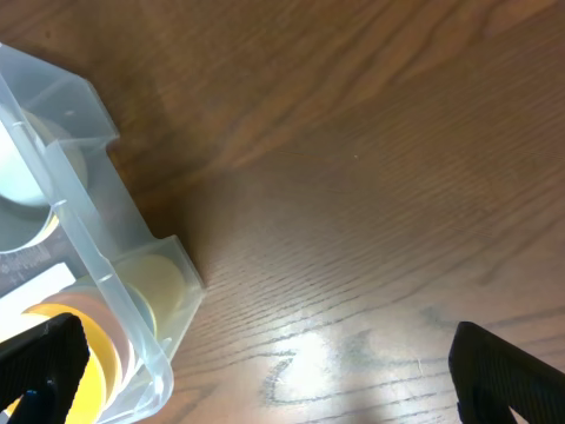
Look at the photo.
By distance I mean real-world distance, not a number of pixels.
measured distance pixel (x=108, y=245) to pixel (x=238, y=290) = 6 in
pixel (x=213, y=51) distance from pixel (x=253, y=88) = 2 in
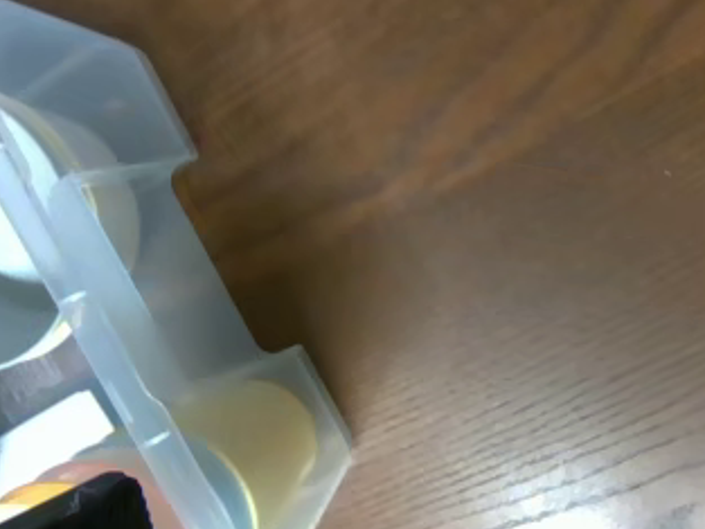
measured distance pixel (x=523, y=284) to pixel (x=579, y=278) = 1 in
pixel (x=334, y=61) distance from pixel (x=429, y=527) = 9 in
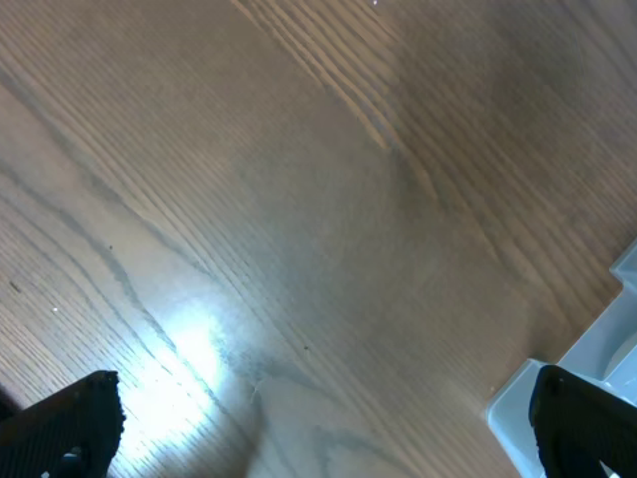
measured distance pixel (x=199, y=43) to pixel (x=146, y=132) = 4 in
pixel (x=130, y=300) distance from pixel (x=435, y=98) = 12 in
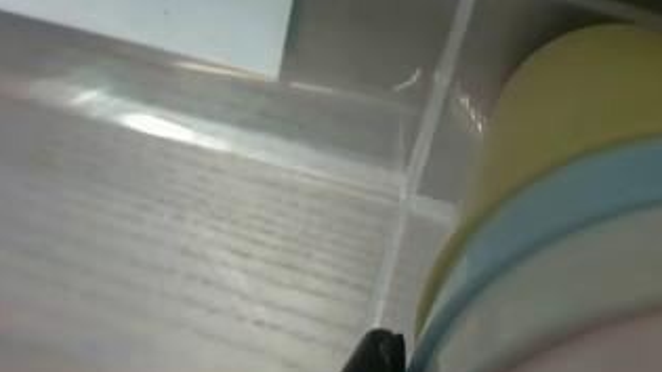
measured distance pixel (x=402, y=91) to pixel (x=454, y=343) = 4 in
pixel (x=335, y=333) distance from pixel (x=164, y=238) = 2 in
